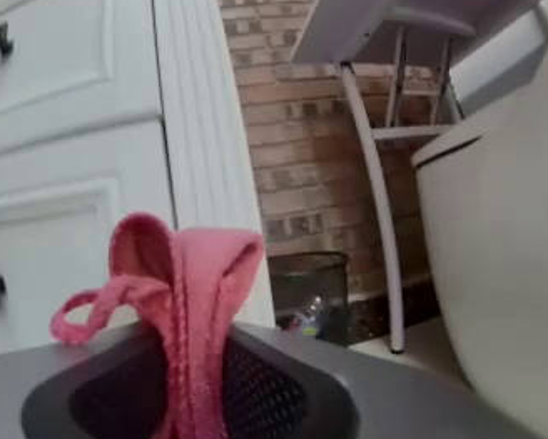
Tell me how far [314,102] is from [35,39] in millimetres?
687

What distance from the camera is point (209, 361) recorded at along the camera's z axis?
93 mm

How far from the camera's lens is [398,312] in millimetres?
598

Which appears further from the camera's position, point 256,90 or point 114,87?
point 256,90

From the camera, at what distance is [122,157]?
5.21 inches

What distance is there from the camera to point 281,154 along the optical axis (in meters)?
0.670

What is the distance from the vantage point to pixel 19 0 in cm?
10.8

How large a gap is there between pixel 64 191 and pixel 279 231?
56.2 centimetres

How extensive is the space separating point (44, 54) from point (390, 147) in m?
0.832

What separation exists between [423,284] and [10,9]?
105.4 cm

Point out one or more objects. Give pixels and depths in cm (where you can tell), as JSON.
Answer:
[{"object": "brick wall", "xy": [289, 32], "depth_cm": 69.3}, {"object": "dark bin", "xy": [311, 287]}, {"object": "cabinet", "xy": [62, 117], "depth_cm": 12.3}, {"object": "cloth", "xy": [181, 319], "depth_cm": 8.9}]

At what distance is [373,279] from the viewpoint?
0.722 meters

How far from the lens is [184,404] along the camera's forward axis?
88mm

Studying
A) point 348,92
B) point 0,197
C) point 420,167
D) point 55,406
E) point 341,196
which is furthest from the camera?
point 341,196

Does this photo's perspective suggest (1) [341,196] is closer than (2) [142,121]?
No

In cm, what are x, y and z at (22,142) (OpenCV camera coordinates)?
(-17.4, -5.2, 11.5)

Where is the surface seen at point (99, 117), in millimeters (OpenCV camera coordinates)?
(-111, -67, 129)

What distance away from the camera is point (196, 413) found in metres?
0.089
